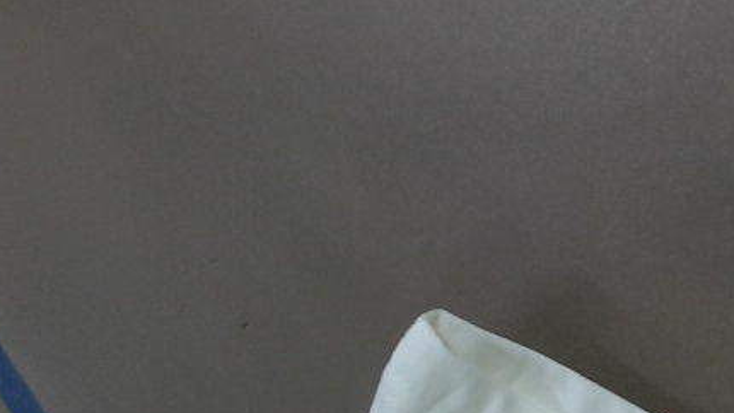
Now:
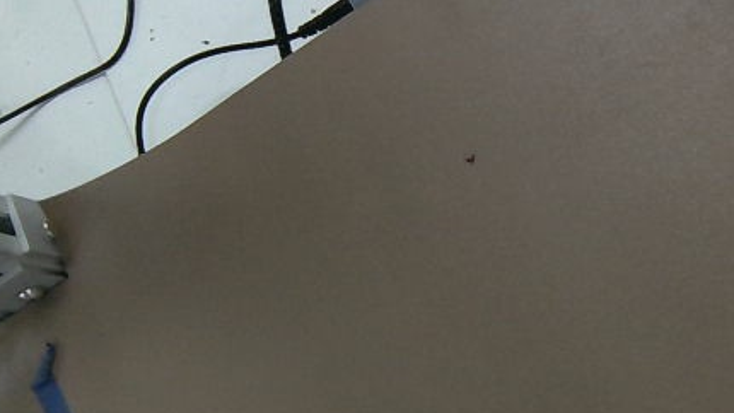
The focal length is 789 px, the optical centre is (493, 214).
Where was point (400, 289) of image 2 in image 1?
out of view
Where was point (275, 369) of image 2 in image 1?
[79, 39]
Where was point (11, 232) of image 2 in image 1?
out of view
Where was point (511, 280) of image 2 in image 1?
out of view
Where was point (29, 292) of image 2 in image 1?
out of view
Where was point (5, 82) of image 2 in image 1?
out of view
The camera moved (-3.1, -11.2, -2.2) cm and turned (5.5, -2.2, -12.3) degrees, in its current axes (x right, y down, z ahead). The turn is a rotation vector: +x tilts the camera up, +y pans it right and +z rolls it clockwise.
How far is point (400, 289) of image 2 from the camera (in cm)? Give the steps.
In image 1: out of view, so can't triangulate
Depth ~ 27.5 cm
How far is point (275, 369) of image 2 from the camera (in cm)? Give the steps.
In image 1: (79, 39)
Lens distortion: small
With the camera's turn undone = (79, 39) rotated by (-5.5, 2.2, 12.3) degrees = (162, 42)
Shift in y = 42 - 369 = -327 px
Pixels from centre = 42 - 214 = -172 px
Depth = (focal length * move down - pixels from centre * move ahead) / shift = (789 * (-11.2) - (-172) * (-2.2)) / (-327) = (-8836.8 - 378.4) / (-327) = -9215.2 / (-327) = 28.2 cm
